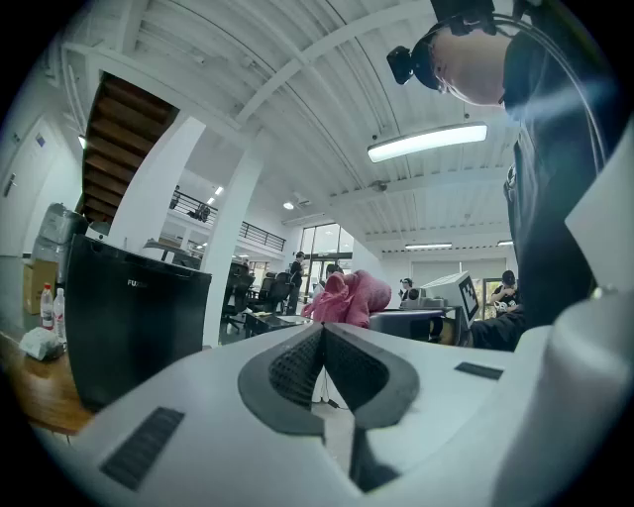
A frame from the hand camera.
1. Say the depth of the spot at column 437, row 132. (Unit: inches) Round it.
approximately 36 inches
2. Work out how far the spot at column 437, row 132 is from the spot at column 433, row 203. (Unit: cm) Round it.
approximately 179 centimetres
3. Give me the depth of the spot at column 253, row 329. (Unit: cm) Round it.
approximately 145 centimetres
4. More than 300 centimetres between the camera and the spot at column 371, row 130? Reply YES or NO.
NO
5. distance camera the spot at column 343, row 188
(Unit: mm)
approximately 2504 millimetres
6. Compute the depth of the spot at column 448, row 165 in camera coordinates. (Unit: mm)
approximately 1498 millimetres
